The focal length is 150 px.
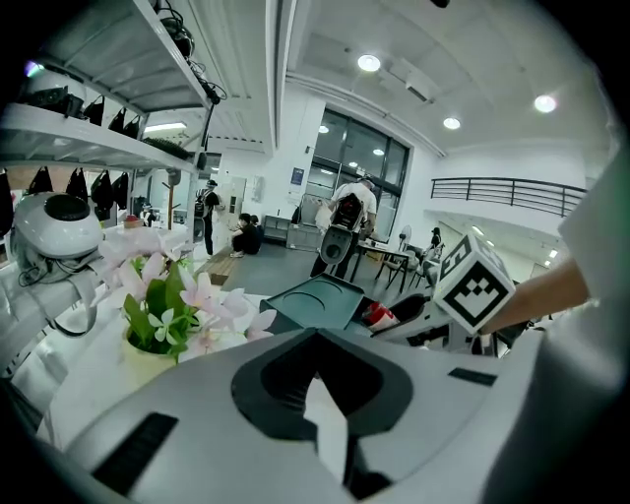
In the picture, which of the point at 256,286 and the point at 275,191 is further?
the point at 275,191

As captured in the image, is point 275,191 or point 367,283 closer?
point 367,283

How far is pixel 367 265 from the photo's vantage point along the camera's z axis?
3.816 m

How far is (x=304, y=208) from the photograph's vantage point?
4.096 meters

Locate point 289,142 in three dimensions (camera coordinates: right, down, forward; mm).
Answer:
(-665, -3067, 3483)

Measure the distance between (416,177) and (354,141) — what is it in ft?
8.528

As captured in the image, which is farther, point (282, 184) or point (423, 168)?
point (423, 168)

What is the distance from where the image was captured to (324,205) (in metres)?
4.162

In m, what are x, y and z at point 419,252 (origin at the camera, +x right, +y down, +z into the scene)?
(3.618, -0.059, 4.489)

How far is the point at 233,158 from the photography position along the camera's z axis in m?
3.309

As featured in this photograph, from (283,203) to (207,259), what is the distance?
239.3 cm

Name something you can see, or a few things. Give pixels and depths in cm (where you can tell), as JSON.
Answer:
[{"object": "flowers", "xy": [168, 306]}, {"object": "green box", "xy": [315, 300], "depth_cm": 30.7}]

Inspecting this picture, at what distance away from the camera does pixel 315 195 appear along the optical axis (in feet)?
13.865

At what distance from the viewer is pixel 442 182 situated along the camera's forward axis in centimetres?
423.2

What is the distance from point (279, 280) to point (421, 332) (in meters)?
2.114

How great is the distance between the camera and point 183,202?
345.2 cm

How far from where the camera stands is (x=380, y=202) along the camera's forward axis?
4848 mm

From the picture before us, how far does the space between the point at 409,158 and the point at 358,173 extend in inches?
89.47
